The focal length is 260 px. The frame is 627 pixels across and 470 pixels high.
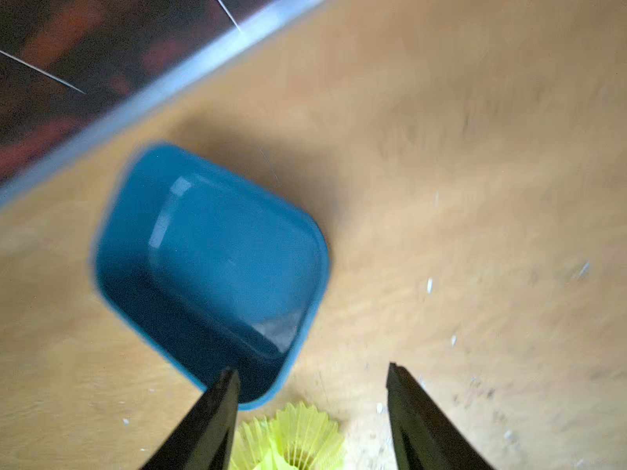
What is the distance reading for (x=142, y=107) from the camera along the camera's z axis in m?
0.346

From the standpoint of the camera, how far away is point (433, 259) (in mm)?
231

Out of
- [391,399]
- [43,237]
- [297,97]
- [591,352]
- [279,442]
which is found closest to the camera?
[391,399]

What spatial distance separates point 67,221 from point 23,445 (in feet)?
0.960

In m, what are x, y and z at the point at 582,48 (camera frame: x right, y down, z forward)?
(0.214, -0.139, 0.218)

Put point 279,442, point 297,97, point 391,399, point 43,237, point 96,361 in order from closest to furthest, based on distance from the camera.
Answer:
point 391,399, point 279,442, point 297,97, point 96,361, point 43,237

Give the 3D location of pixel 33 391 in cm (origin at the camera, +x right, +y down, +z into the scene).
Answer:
(-39.1, 20.3, 35.1)

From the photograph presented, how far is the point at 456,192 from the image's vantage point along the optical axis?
23.2 cm

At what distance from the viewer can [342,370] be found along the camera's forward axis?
0.791 ft

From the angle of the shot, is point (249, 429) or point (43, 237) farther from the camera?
point (43, 237)

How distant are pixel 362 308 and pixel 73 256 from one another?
1.305ft

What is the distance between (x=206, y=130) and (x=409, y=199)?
0.243m

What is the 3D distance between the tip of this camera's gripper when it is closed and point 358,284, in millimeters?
156

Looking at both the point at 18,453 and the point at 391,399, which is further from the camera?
the point at 18,453

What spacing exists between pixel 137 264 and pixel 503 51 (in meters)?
0.415

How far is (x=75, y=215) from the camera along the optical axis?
36.1cm

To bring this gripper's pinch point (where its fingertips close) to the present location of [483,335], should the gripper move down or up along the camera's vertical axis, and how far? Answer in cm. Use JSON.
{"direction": "down", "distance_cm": 2.5}

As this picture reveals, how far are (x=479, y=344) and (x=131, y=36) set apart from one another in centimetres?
48.3

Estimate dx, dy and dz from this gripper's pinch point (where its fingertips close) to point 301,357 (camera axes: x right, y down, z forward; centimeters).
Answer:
(-0.9, 5.9, 15.7)

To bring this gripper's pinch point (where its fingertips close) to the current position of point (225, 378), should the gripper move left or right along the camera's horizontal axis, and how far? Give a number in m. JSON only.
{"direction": "left", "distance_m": 0.028}

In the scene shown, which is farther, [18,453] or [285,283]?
[18,453]

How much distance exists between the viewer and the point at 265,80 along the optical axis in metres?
0.296

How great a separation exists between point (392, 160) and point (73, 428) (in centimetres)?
49.0

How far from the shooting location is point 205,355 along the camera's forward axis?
242mm

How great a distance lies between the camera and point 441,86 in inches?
9.59

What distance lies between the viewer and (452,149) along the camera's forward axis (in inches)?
9.27

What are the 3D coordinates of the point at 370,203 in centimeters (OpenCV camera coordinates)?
(5.3, -2.8, 25.0)
